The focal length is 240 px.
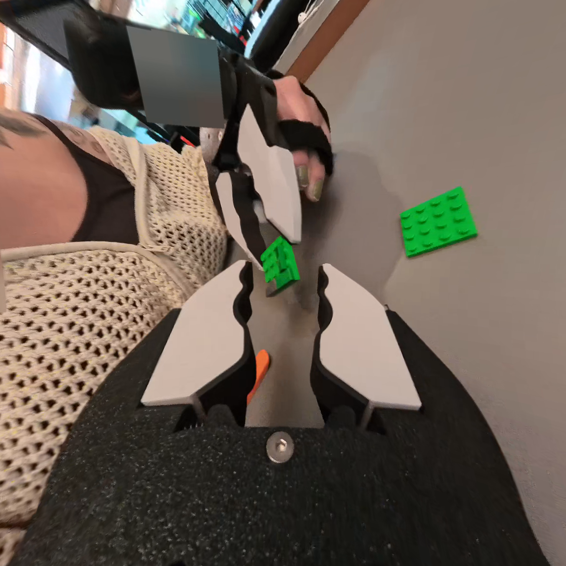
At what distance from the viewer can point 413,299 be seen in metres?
0.12

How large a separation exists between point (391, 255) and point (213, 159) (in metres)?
0.15

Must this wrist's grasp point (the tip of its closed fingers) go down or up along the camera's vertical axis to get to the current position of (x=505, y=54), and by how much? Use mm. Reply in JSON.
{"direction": "up", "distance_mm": 127}

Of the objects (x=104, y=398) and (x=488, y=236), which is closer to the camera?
(x=104, y=398)

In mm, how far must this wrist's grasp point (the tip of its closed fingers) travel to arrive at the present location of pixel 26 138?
309

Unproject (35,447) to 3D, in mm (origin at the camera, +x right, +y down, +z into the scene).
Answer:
(-146, 97, 140)

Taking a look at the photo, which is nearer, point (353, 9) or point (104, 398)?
point (104, 398)

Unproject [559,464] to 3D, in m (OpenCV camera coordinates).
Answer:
(0.085, 0.056, 0.073)

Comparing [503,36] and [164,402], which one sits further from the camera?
[503,36]

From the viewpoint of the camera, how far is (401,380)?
6.7 cm

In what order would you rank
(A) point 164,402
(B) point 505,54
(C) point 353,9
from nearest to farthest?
(A) point 164,402, (B) point 505,54, (C) point 353,9

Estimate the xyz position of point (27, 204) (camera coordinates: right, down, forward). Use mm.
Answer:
(-225, -70, 209)

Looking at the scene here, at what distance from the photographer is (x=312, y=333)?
0.551 feet

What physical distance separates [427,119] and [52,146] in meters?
0.36

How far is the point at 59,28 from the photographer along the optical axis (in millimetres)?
465

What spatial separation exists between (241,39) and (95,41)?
3.40 metres

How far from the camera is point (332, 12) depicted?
12.95 inches

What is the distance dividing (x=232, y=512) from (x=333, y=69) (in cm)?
43.9

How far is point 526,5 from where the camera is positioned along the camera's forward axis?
0.14 m

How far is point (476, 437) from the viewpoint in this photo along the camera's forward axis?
0.06 meters

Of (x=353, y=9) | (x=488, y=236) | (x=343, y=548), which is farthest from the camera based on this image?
(x=353, y=9)

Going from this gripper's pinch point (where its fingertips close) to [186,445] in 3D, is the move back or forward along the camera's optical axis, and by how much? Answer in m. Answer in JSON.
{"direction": "back", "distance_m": 0.094}

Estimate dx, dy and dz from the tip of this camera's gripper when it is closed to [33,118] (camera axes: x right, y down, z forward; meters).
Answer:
(-0.273, -0.171, 0.116)

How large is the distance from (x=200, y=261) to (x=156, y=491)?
257mm

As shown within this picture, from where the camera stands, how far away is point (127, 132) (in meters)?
4.42

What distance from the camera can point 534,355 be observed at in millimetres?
86

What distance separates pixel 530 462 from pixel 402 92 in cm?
24.9
